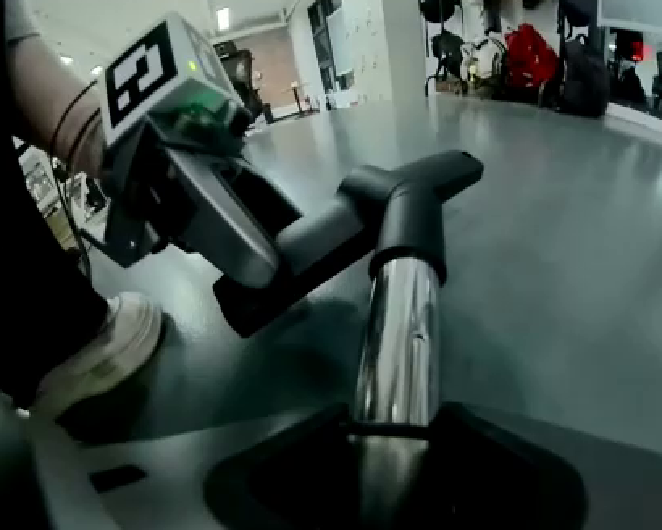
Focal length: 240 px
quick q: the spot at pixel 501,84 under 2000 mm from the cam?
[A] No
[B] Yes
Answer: [B] Yes
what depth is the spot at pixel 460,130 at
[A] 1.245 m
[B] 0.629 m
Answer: [B] 0.629 m
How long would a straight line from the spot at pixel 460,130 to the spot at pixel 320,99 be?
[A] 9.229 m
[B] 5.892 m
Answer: [B] 5.892 m
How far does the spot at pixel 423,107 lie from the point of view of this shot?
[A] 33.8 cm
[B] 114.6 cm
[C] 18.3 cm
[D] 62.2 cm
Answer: [B] 114.6 cm
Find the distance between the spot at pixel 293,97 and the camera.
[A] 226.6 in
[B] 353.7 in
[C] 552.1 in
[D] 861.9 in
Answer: [A] 226.6 in
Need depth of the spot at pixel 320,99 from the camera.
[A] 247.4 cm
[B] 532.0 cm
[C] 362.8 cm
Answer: [B] 532.0 cm
